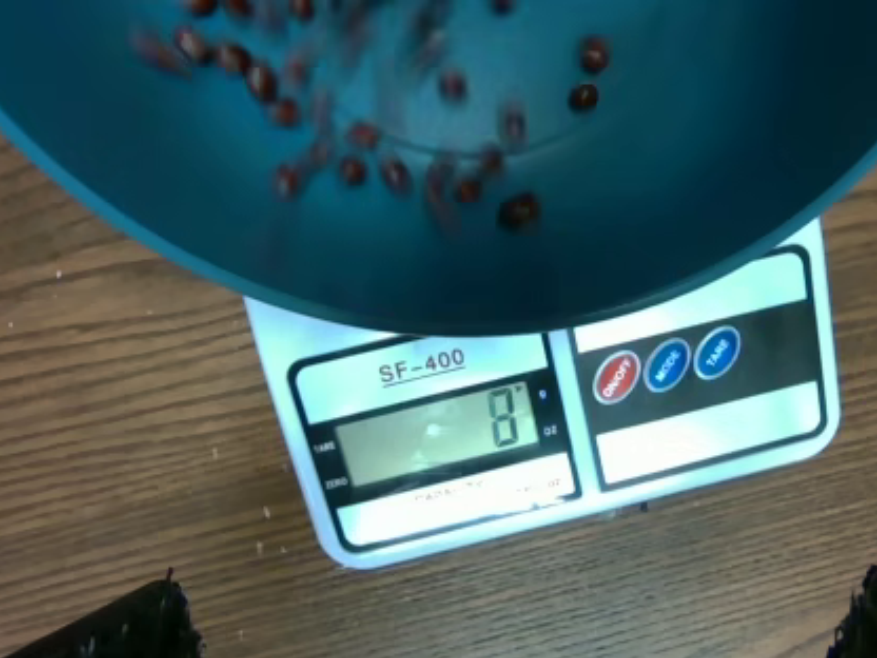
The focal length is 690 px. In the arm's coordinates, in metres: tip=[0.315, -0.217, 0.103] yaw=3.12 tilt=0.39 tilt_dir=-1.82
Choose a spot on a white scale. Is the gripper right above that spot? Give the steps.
White scale: pixel (471, 439)
Going straight down, the gripper lands at: (497, 478)
Gap right in the image ≈ -0.007 m
Gap up in the image ≈ 0.011 m
Image right, in the arm's axes = (cos(yaw), sin(yaw)) = (cos(3.12), sin(3.12)) = (-1.000, 0.022)
Image up, in the arm's axes = (-sin(yaw), cos(yaw)) = (-0.022, -1.000)
Move = gap right * image right + gap up * image up = -0.007 * (-1.000, 0.022) + 0.011 * (-0.022, -1.000) = (0.007, -0.011) m
Target = tip + move = (0.315, -0.217) + (0.007, -0.011) = (0.322, -0.228) m
Distance to move = sqrt(0.007^2 + (-0.011)^2) = 0.013 m
Lined up (within 0.02 m)? 0.013 < 0.02, so yes
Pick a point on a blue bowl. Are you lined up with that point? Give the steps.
Blue bowl: pixel (766, 93)
Going straight down, the gripper lands at: (497, 478)
Gap right in the image ≈ 0.054 m
Gap up in the image ≈ 0.090 m
Image right, in the arm's axes = (cos(yaw), sin(yaw)) = (cos(3.12), sin(3.12)) = (-1.000, 0.022)
Image up, in the arm's axes = (-sin(yaw), cos(yaw)) = (-0.022, -1.000)
Move = gap right * image right + gap up * image up = 0.054 * (-1.000, 0.022) + 0.090 * (-0.022, -1.000) = (-0.056, -0.089) m
Target = tip + move = (0.315, -0.217) + (-0.056, -0.089) = (0.259, -0.306) m
Distance to move = sqrt((-0.056)^2 + (-0.089)^2) = 0.105 m
Lined up (within 0.02 m)? 0.105 >= 0.02, so no
